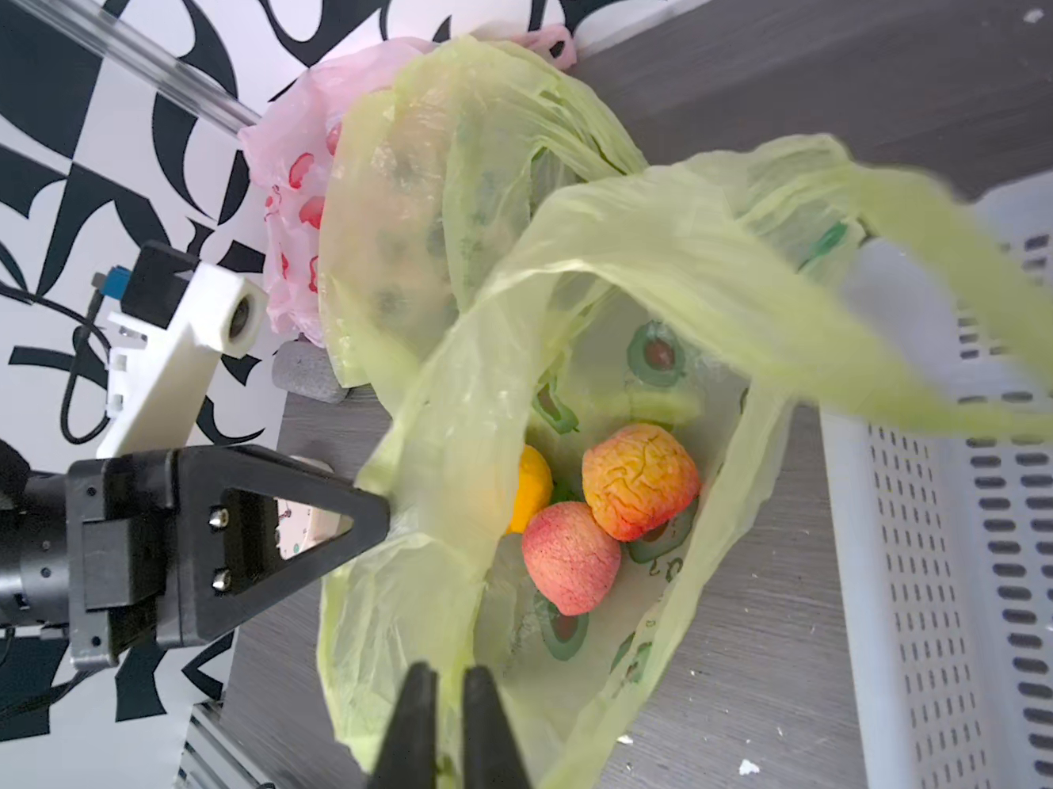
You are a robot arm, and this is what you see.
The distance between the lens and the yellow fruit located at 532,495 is 376 mm.
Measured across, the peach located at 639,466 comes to 64 mm.
